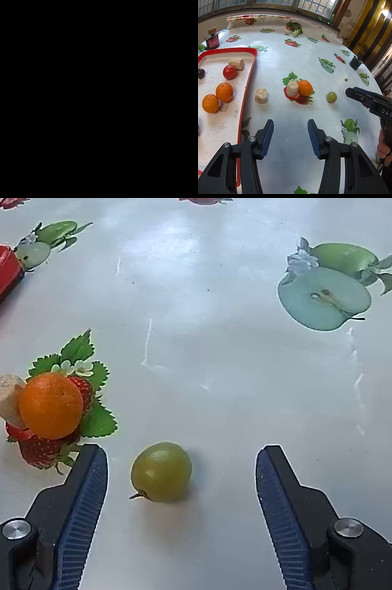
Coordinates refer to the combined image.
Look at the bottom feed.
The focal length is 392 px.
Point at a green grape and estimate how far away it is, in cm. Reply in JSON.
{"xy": [160, 470], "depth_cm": 16.4}
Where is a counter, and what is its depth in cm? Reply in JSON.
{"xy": [233, 273], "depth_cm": 26.4}
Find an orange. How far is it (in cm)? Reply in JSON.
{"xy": [49, 404], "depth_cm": 19.2}
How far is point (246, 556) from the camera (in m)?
0.15
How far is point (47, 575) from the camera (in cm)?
6.7
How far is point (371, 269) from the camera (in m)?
0.24
